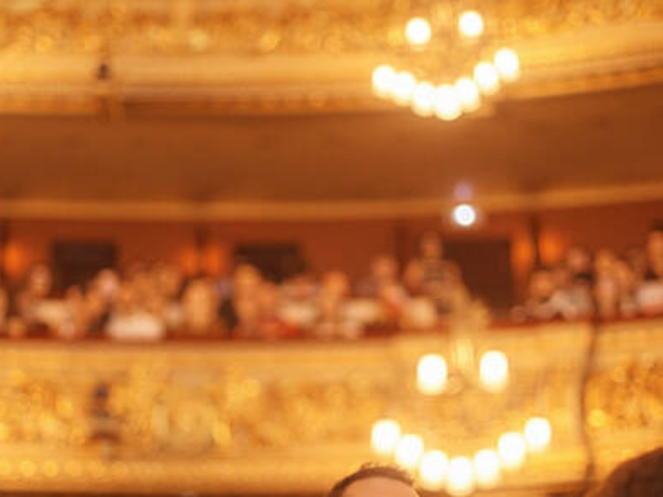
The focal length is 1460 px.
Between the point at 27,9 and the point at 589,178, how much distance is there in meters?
5.46

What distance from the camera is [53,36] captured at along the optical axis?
41.0 ft

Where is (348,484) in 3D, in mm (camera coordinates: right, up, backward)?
(34, -472, -2911)

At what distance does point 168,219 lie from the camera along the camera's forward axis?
1457 cm

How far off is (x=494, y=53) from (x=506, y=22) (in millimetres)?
1053

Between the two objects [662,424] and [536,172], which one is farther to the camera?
[536,172]

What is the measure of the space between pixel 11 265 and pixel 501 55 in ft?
18.7

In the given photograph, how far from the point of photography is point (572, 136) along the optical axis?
516 inches

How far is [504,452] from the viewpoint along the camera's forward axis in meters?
10.0

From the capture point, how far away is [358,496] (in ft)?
9.31

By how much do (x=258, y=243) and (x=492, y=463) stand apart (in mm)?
5210

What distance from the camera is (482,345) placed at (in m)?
10.8

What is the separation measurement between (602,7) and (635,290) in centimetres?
240

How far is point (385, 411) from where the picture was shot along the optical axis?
36.0 feet

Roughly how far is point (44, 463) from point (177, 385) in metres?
1.14

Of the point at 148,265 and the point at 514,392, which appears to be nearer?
the point at 514,392

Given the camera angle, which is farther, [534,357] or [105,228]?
[105,228]

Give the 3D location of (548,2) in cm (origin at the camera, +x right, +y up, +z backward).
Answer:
(181, 205, -1227)

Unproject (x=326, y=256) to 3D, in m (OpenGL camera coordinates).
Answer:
(-0.05, -0.08, -14.51)

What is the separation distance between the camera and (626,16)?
1209 centimetres

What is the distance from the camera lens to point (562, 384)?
10.7 m
